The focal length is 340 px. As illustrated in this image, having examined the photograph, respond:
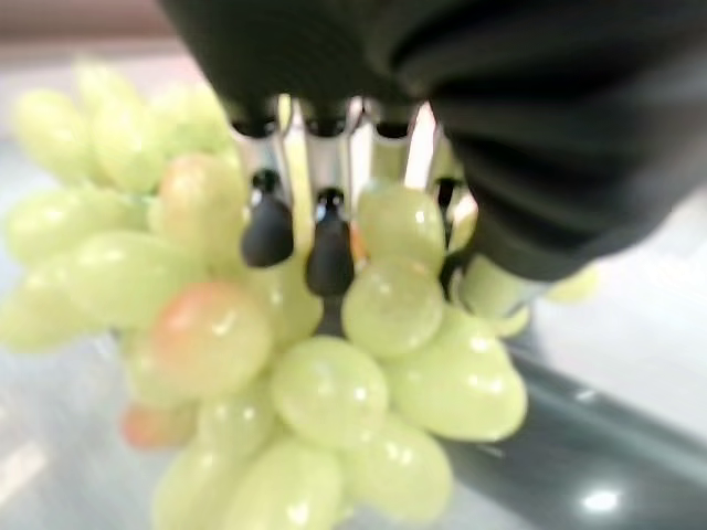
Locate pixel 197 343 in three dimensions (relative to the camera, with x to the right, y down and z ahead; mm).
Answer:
(-38, 14, 80)

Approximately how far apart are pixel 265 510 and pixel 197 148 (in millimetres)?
152

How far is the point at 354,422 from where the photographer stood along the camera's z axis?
8.1cm

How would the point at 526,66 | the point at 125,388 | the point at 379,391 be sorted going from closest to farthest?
the point at 526,66
the point at 379,391
the point at 125,388

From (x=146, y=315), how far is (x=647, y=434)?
18.5cm

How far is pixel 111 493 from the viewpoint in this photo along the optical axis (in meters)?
0.162

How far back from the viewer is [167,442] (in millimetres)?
113

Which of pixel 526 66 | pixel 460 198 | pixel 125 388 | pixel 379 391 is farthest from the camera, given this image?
pixel 125 388

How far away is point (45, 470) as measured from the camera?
0.533 feet

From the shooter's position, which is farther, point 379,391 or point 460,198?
point 460,198

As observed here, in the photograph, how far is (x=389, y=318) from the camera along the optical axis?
84 millimetres

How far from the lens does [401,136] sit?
4.47 inches

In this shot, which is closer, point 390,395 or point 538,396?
point 390,395

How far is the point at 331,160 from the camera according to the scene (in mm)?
97

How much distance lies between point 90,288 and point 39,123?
120 mm

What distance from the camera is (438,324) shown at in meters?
0.087

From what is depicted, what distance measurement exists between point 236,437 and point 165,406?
0.025 metres

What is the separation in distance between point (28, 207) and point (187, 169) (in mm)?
50

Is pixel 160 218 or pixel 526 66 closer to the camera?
pixel 526 66

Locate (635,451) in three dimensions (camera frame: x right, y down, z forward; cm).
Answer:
(10.7, 6.5, 13.6)

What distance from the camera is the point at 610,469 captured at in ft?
0.441

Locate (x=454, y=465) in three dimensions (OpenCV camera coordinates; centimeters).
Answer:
(3.8, 7.3, 14.2)

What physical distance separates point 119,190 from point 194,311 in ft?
0.384
